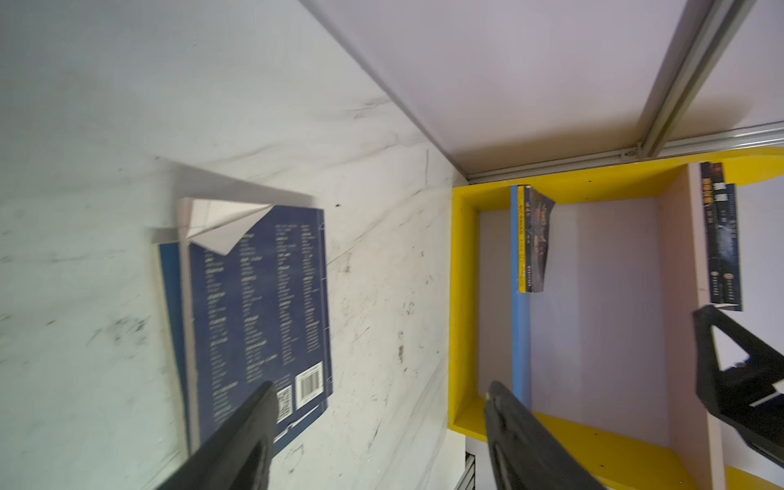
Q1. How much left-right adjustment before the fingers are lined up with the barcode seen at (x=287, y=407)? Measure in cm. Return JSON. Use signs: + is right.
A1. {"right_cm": -8.6}

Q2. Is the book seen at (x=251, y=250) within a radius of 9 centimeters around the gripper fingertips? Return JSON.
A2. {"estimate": false}

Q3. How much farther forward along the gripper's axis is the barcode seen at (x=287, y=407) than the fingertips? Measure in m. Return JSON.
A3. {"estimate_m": 0.098}

